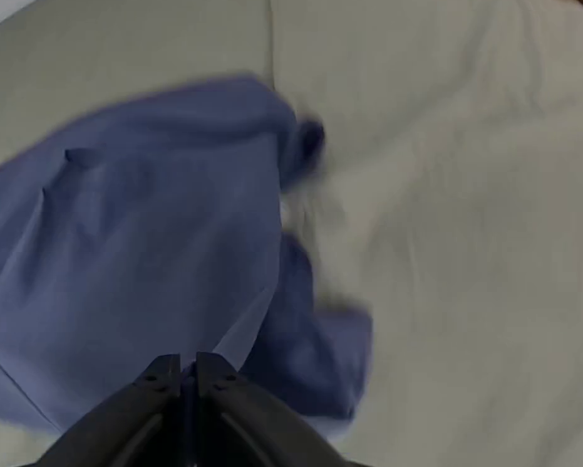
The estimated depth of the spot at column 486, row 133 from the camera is 9.1 in.
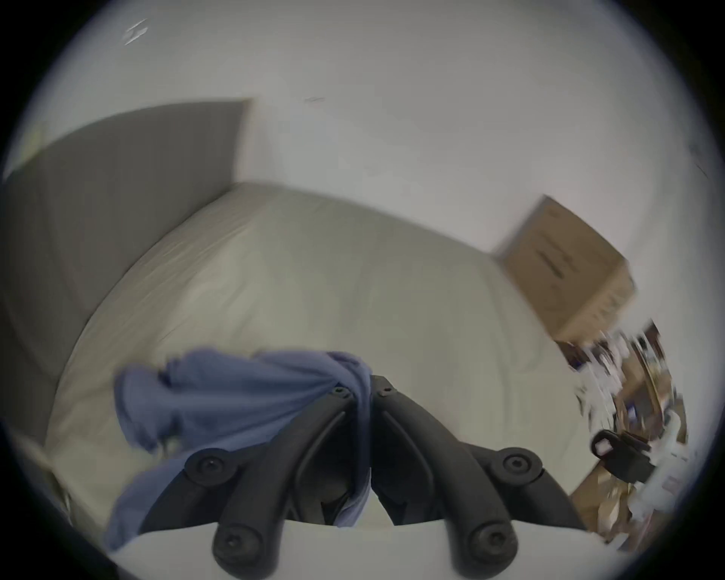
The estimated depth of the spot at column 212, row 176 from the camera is 25.7 in.
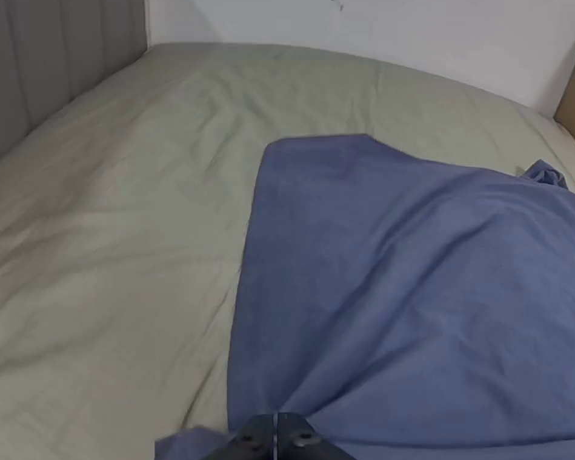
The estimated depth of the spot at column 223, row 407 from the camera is 7.8 in.
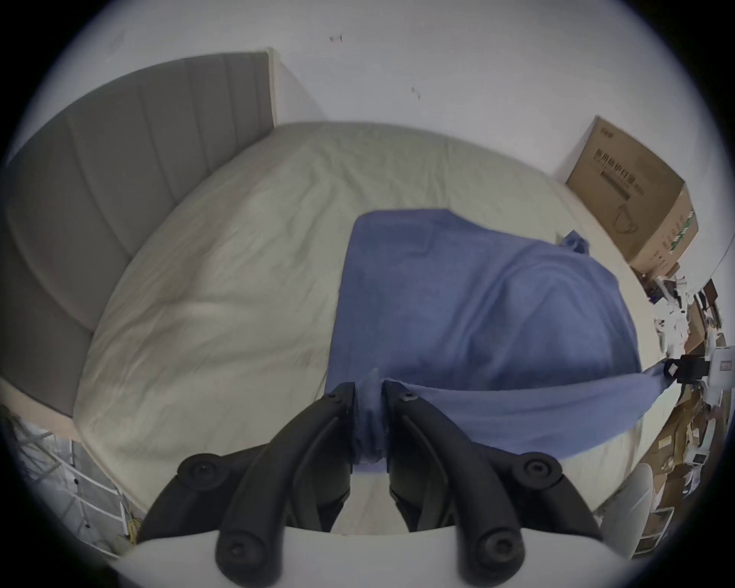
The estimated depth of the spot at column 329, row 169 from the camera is 16.1 in.
